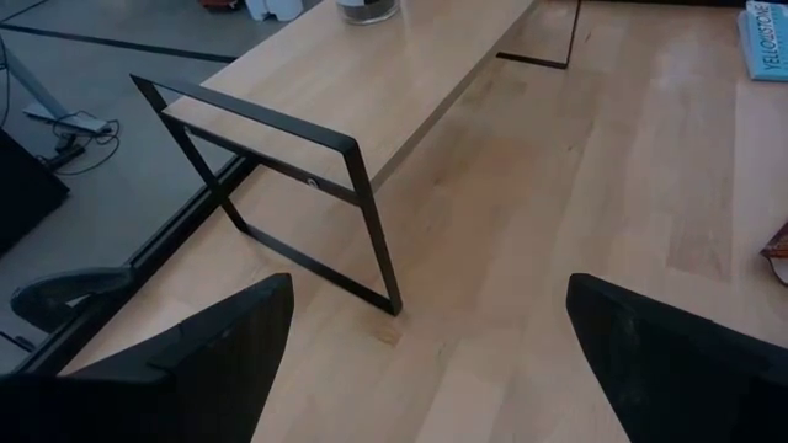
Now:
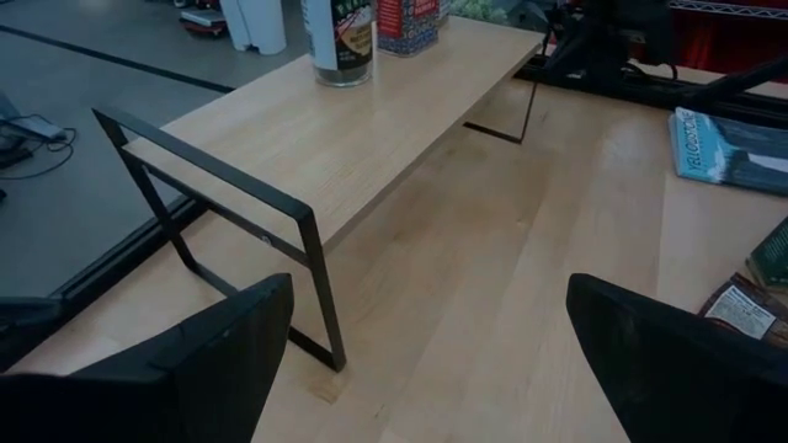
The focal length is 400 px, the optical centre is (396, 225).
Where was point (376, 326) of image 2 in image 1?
[429, 269]
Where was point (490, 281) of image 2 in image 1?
[544, 214]
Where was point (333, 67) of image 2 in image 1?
[359, 3]
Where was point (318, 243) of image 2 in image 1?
[365, 178]
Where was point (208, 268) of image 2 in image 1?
[259, 229]
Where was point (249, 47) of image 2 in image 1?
[267, 15]
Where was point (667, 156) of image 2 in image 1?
[738, 61]
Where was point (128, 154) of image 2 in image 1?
[170, 118]
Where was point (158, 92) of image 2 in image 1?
[187, 74]
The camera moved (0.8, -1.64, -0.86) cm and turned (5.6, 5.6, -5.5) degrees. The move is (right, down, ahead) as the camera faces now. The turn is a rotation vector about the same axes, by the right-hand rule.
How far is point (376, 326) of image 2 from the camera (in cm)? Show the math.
Match in image 1: (429, 269)
Lens distortion: small
Corrected for the turn = (429, 269) rotated by (-5.6, -5.6, 5.5) degrees = (384, 310)
Parallax in y = 310 − 326 = -16 px
Pixels from centre = 310 − 225 = 85 px
Depth = (focal length × move down − pixels from centre × move ahead) / parallax = (400 × (-1.64) − 85 × (-0.86)) / (-16) = (-656 − (-73.1)) / (-16) = -582.9 / (-16) = 36.4 cm
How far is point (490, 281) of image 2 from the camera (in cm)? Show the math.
Match in image 1: (544, 214)
Lens distortion: small
Corrected for the turn = (544, 214) rotated by (-5.6, -5.6, 5.5) degrees = (500, 265)
Parallax in y = 265 − 281 = -16 px
Pixels from centre = 265 − 225 = 40 px
Depth = (focal length × move down − pixels from centre × move ahead) / parallax = (400 × (-1.64) − 40 × (-0.86)) / (-16) = (-656 − (-34.4)) / (-16) = -621.6 / (-16) = 38.9 cm
